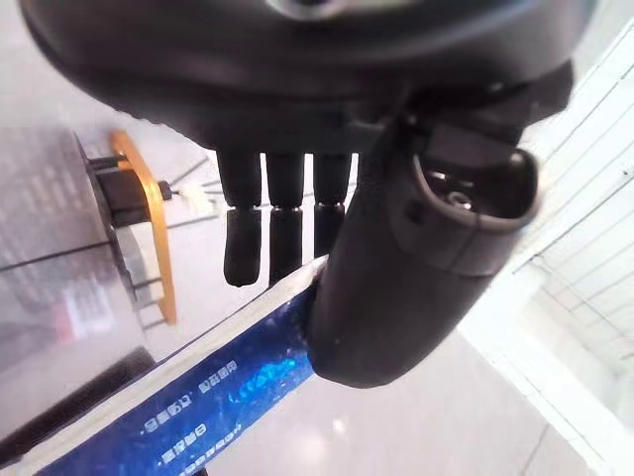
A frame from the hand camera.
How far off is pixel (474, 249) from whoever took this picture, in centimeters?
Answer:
Looks like 5.4 centimeters.
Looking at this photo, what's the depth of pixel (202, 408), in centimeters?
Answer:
It's about 9.2 centimeters away.
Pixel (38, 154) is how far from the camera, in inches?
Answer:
Roughly 11.1 inches.
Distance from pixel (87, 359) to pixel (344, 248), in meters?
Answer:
My estimate is 0.616 meters.
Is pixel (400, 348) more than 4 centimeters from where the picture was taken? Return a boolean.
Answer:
true
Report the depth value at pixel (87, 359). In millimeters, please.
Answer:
I'd estimate 504 millimeters.
